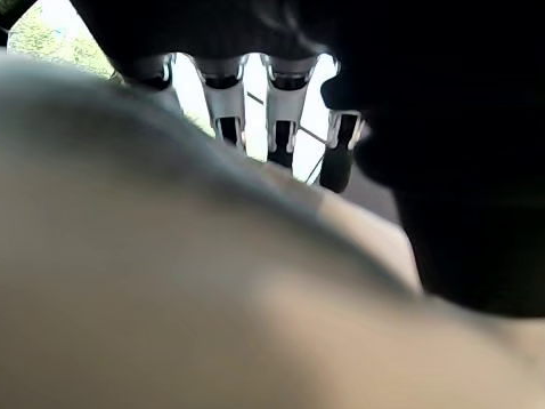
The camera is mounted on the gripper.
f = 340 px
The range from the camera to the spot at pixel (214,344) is 3in.
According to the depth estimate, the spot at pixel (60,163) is 3in from the camera.
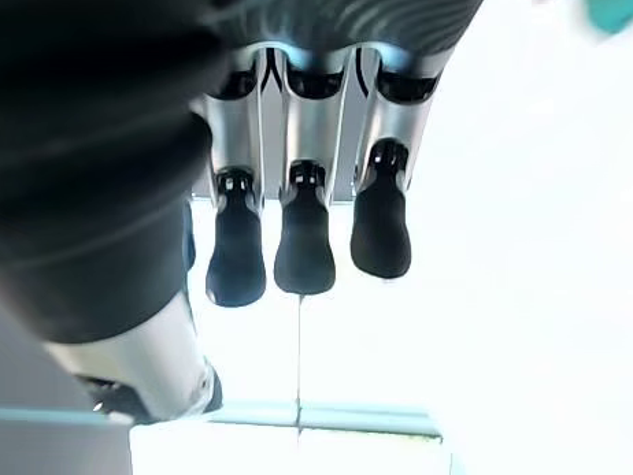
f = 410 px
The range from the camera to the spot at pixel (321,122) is 5in.
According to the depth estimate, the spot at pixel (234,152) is 5in from the camera.
